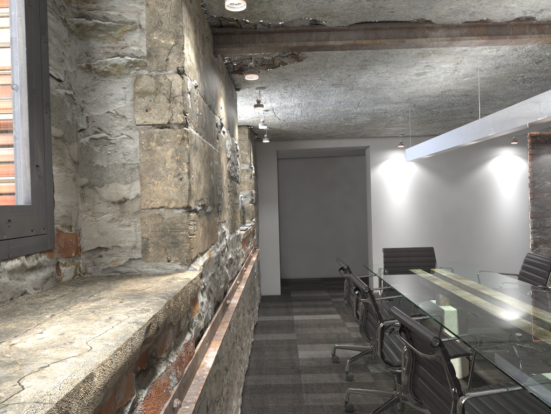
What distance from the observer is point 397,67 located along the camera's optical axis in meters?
3.10

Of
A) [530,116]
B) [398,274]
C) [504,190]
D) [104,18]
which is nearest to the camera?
[104,18]

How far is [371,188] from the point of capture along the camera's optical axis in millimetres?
6614

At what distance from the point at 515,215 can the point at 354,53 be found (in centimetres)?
488

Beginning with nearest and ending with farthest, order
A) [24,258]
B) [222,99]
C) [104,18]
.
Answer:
[24,258]
[104,18]
[222,99]

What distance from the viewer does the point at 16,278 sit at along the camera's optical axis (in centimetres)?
121

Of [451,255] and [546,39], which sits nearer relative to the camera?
[546,39]

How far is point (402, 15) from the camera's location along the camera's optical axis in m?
2.22

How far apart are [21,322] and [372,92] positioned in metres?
3.33

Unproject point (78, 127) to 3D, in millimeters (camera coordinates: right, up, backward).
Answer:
(-647, 261, -1567)

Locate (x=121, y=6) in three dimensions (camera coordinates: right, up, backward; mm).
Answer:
(-508, 663, -1578)

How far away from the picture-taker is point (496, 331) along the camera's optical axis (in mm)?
2077

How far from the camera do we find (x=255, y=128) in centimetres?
552

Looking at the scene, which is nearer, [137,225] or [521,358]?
[137,225]

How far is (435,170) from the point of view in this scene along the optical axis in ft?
21.7

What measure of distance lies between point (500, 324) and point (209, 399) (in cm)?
134

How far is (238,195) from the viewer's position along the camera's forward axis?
3.50 m

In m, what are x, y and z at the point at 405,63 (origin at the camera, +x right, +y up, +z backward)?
(0.82, 0.91, -3.02)

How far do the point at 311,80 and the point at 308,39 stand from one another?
0.99 metres

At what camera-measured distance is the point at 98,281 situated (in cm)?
148

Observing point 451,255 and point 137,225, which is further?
point 451,255

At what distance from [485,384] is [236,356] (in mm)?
1755

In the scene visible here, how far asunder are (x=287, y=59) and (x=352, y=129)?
296 cm
